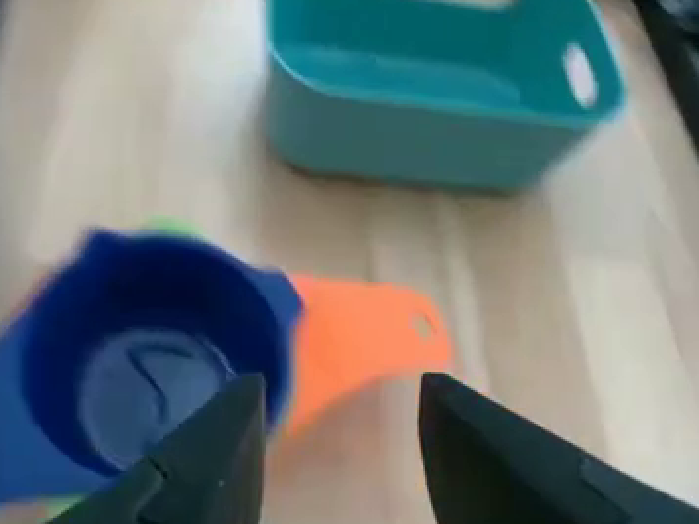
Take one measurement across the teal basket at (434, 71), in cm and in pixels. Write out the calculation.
Real span ~ 15.3 cm
Opposite edges: (266, 62), (626, 87)
Span in pixels = sqrt((626 - 266)**2 + (87 - 62)**2) = 361 px
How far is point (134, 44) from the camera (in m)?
0.319
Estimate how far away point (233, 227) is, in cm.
27.4
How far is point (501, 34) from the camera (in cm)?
32.8
